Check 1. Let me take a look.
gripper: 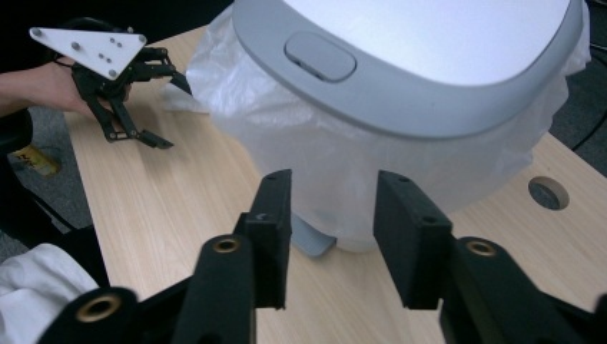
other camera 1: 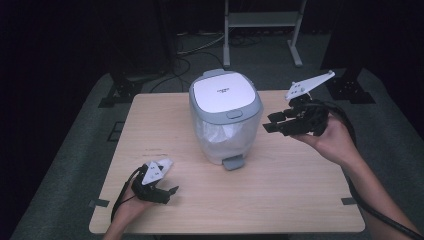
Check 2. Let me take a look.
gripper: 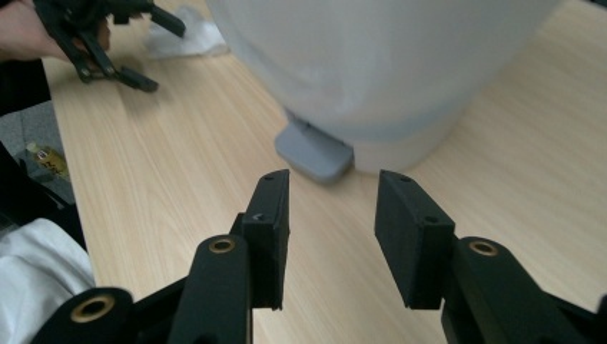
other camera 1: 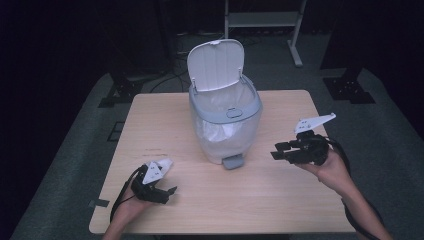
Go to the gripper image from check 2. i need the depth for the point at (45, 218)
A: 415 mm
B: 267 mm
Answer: A: 415 mm
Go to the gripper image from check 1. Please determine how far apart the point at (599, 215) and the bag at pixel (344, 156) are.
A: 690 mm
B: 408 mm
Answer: B: 408 mm
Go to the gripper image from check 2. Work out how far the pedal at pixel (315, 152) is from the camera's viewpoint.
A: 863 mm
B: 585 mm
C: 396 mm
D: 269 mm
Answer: D: 269 mm
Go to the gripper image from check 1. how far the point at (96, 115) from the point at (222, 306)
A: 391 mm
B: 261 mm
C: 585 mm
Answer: A: 391 mm
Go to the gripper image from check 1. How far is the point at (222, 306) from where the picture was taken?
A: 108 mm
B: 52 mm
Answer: B: 52 mm
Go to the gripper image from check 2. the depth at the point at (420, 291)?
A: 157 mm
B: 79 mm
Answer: B: 79 mm
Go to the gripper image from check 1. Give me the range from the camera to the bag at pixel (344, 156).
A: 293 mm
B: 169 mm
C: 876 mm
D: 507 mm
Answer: B: 169 mm
